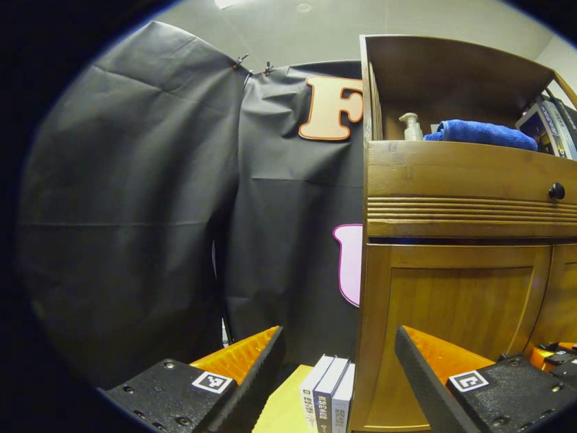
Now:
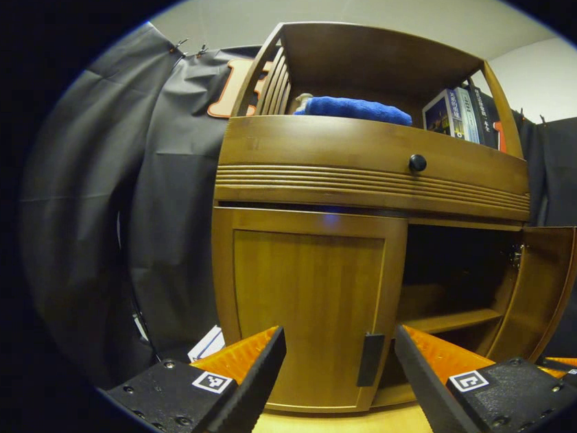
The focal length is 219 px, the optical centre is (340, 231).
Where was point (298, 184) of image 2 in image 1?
[460, 218]
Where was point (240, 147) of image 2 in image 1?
[391, 177]
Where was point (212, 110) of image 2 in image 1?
[304, 132]
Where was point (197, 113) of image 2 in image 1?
[287, 135]
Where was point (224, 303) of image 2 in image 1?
[369, 340]
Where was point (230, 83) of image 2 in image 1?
[316, 102]
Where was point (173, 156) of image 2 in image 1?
[272, 181]
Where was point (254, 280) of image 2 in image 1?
[409, 319]
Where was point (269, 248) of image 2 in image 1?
[430, 286]
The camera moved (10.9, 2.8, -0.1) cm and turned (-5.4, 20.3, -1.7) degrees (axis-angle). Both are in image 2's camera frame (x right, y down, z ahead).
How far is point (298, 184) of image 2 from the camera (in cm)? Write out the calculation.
Match in image 1: (460, 218)
Lens distortion: too large to triangulate
Depth by eye ≈ 26.9 cm
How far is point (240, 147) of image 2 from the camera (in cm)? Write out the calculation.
Match in image 1: (391, 177)
Lens distortion: too large to triangulate
Depth by eye ≈ 25.8 cm
